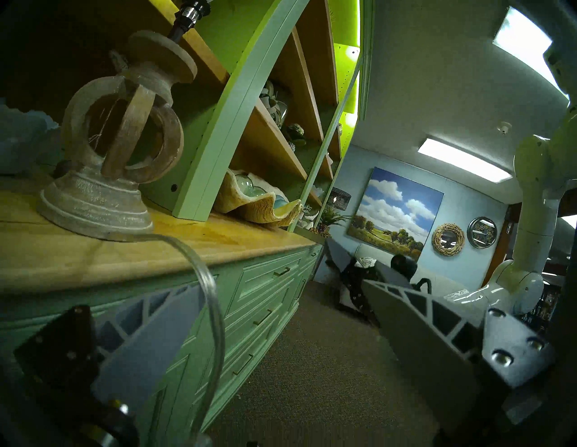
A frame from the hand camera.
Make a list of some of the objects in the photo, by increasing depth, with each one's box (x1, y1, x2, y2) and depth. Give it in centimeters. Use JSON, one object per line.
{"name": "green cabinet", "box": [0, 245, 321, 447], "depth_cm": 71.9}
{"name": "glass ball", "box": [235, 174, 253, 196], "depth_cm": 81.9}
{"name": "fluorescent ceiling light", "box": [418, 139, 512, 183], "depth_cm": 283.0}
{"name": "green potted plant", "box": [311, 205, 352, 237], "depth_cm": 312.5}
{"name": "round wicker mirror", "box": [432, 223, 465, 256], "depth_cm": 346.7}
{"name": "landscape painting", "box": [348, 167, 444, 261], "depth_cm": 365.1}

